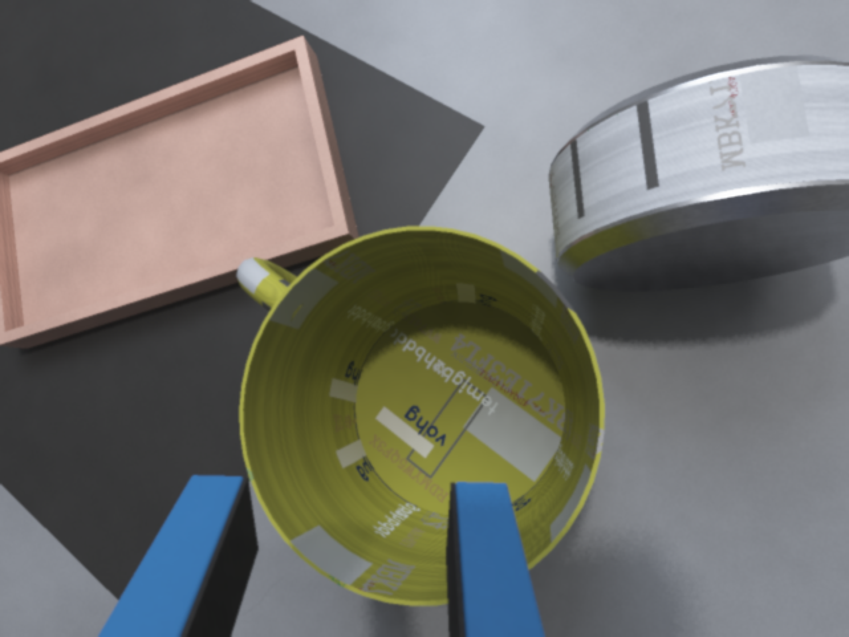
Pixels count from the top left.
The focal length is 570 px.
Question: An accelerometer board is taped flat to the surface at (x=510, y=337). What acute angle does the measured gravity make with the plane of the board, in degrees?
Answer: 90

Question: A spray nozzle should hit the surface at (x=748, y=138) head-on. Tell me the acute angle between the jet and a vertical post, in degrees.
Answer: 5

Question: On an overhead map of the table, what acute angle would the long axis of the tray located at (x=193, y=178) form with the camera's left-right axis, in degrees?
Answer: 14

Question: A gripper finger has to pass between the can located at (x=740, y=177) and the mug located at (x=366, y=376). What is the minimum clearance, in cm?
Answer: 1.1

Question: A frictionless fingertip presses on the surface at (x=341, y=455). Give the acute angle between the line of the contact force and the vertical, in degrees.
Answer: 83

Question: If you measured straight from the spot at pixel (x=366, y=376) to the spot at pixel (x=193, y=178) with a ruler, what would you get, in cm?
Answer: 11.4

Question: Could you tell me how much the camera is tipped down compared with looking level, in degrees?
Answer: 75

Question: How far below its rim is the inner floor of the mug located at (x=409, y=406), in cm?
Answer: 7.1

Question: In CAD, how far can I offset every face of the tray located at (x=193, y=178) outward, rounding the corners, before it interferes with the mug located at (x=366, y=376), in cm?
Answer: 1.9

